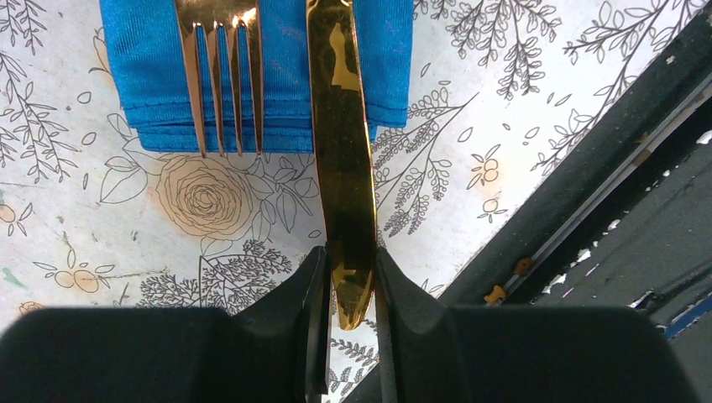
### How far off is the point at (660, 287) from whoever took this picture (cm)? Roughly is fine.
About 15 centimetres

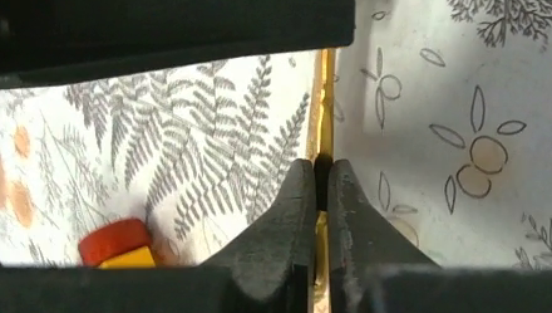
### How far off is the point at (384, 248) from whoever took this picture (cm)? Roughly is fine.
About 9 centimetres

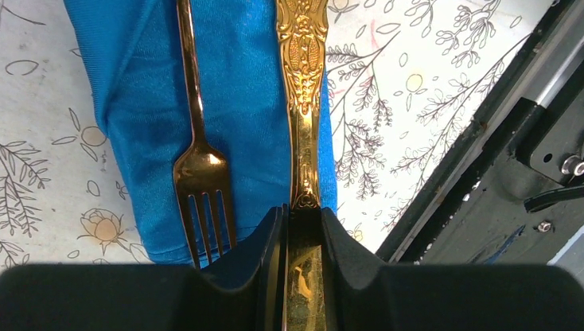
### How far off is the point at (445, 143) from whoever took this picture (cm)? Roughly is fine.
About 19 centimetres

